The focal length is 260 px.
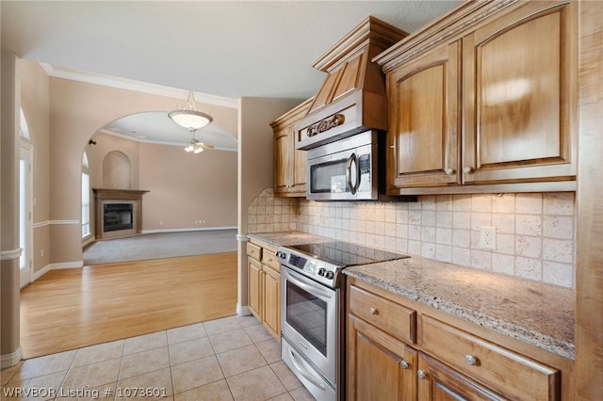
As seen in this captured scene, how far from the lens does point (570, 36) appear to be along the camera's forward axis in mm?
914

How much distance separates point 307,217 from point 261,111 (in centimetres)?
142

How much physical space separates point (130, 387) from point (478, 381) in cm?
222

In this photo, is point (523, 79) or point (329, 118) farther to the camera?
point (329, 118)

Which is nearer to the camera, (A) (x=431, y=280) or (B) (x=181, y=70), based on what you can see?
(A) (x=431, y=280)

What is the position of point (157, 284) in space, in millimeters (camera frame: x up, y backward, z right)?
(-1329, -4086, -2265)

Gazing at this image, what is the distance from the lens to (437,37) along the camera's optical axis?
136cm

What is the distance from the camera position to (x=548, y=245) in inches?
48.5

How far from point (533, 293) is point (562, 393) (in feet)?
1.57

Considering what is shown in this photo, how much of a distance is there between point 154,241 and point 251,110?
6.38 m

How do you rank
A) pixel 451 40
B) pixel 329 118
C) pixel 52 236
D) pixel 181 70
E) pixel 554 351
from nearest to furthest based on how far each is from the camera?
pixel 554 351, pixel 451 40, pixel 329 118, pixel 181 70, pixel 52 236

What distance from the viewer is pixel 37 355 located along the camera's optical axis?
2236 millimetres

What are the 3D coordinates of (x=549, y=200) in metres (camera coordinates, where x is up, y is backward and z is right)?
(0.00, -1.23, 1.17)

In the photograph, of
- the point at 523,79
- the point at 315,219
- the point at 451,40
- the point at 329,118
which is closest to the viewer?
the point at 523,79

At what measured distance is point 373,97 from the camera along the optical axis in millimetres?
1627

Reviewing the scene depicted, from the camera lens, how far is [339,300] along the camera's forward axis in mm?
1565

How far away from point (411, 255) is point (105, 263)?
19.3ft

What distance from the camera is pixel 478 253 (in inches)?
59.4

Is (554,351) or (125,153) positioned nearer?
(554,351)

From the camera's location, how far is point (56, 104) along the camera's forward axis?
471cm

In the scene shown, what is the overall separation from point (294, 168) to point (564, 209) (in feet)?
6.82

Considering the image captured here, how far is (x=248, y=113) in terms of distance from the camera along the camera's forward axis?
313 centimetres

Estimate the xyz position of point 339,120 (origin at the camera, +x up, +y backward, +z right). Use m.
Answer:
(0.54, -1.77, 0.26)
